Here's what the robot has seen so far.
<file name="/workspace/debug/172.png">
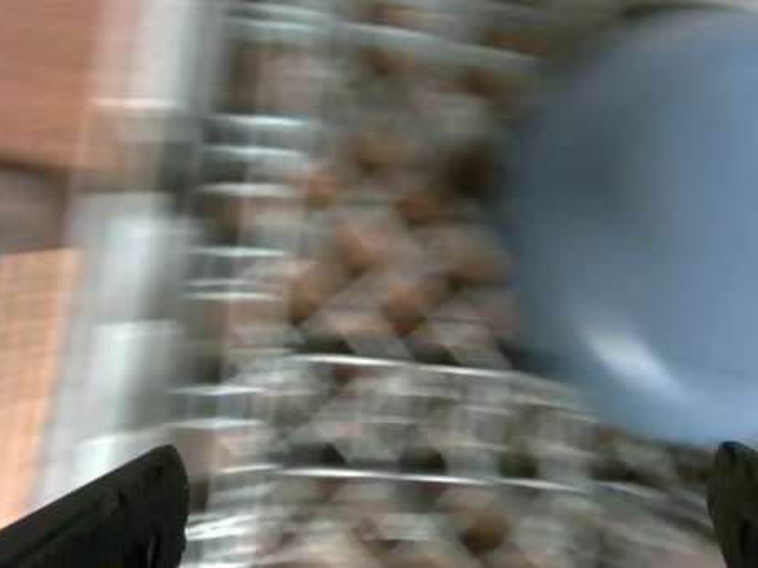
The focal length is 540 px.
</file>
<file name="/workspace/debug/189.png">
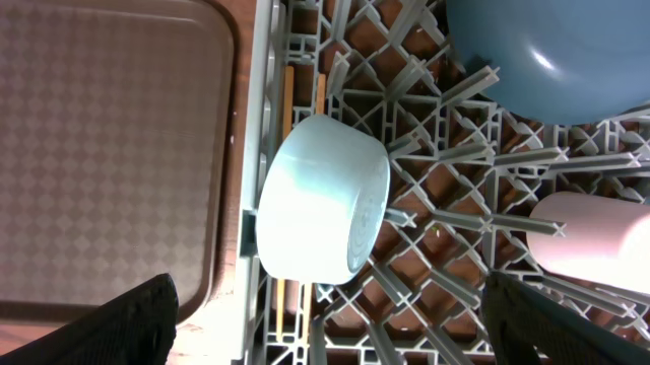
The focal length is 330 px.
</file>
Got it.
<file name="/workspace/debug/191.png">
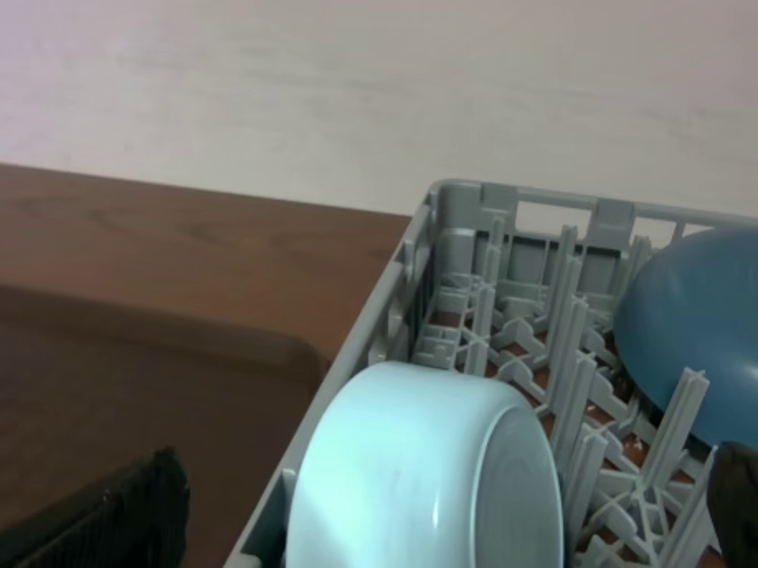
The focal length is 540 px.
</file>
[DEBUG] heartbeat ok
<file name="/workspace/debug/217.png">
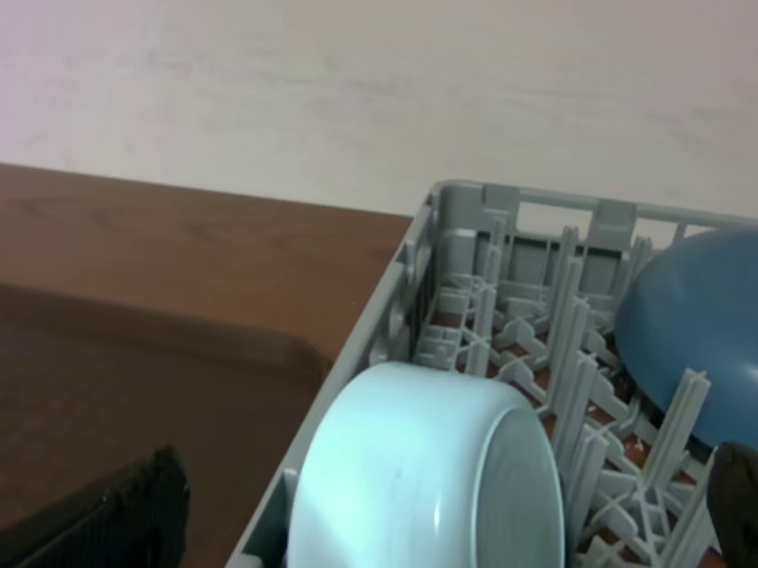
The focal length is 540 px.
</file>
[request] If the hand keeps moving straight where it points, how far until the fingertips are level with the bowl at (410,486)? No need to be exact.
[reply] 40 mm
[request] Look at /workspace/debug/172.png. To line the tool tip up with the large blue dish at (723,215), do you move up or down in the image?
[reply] Up
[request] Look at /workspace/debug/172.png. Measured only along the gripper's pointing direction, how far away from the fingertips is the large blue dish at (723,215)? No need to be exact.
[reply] 129 mm
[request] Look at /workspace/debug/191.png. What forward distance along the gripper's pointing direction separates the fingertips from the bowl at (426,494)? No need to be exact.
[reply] 38 mm
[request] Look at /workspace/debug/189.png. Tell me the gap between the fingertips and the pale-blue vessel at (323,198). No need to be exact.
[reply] 89 mm
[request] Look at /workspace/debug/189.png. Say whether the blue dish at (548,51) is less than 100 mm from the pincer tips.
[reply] No
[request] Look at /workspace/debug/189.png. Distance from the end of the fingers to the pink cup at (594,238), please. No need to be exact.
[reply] 236 mm
